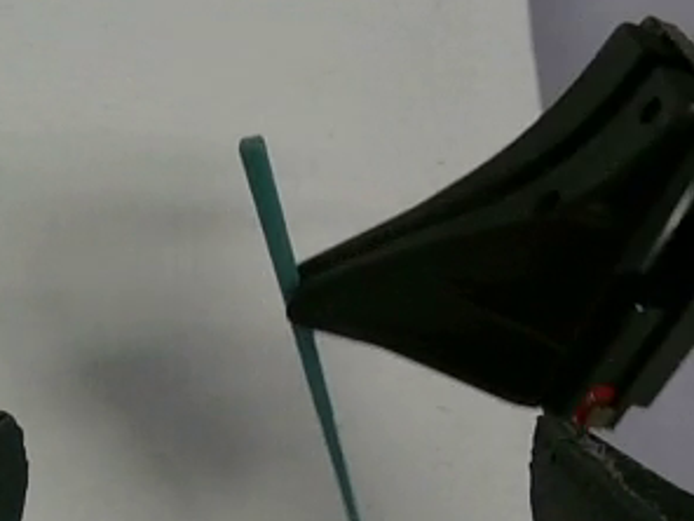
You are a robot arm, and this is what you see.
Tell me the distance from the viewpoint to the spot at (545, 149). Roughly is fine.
26cm
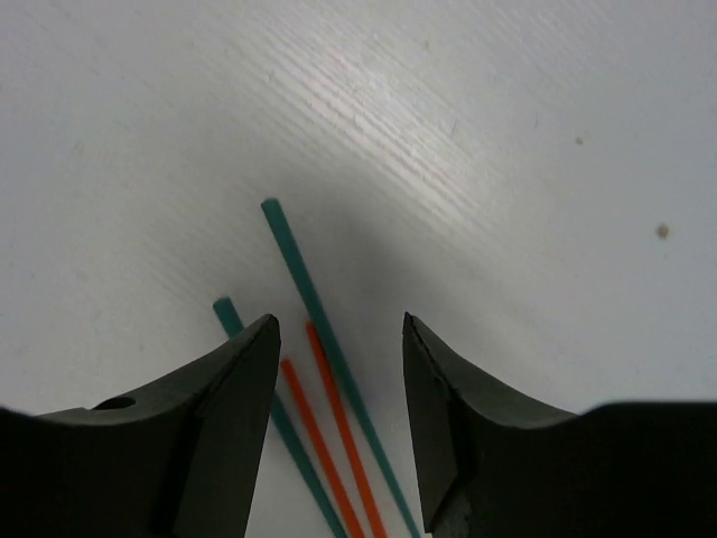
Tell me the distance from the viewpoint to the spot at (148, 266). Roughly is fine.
19cm
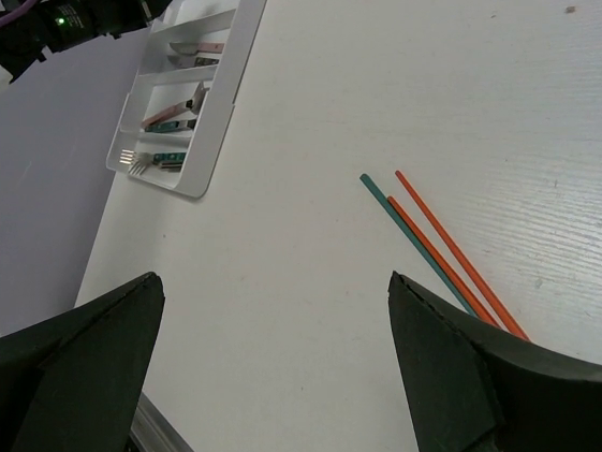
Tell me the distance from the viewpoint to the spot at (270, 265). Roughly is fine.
45cm
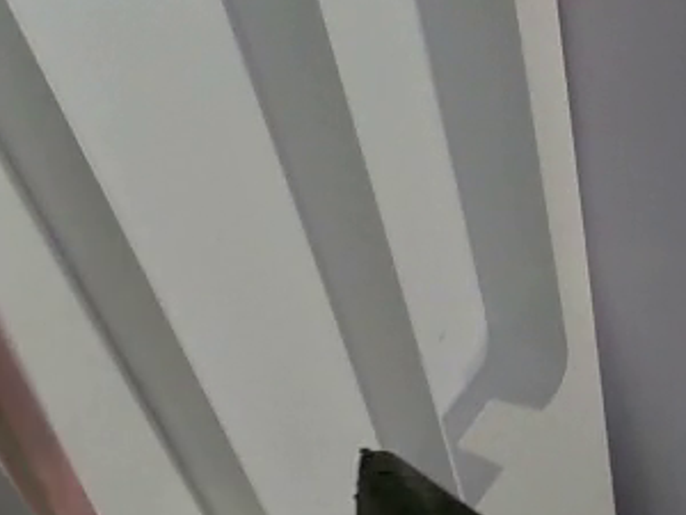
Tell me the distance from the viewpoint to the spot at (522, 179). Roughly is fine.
34cm
